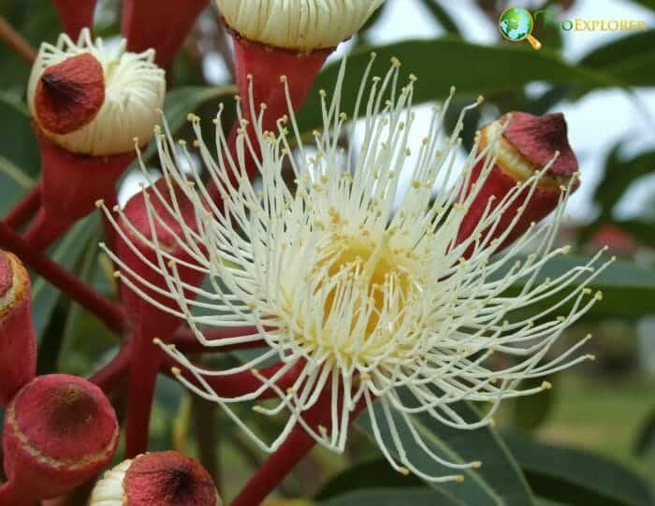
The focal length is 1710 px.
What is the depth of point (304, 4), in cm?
16.9
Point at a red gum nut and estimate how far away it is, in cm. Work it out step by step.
Position in the image: (142, 270)
Endpoints: (152, 334), (161, 179)
Size in pixels = sqrt((161 - 152)**2 + (334 - 179)**2) = 155 px
Physical size ~ 1.5 cm
Depth = focal length * physical size / size in pixels = 1710 * 1.5 / 155 = 16.5 cm
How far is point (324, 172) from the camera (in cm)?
17.7
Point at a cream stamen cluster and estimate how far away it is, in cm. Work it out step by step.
Position in the image: (367, 275)
Endpoints: (109, 211), (588, 357)
Size in pixels = sqrt((588 - 109)**2 + (357 - 211)**2) = 501 px
Physical size ~ 5.0 cm
Depth = focal length * physical size / size in pixels = 1710 * 5.0 / 501 = 17.1 cm
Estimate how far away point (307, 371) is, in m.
0.164
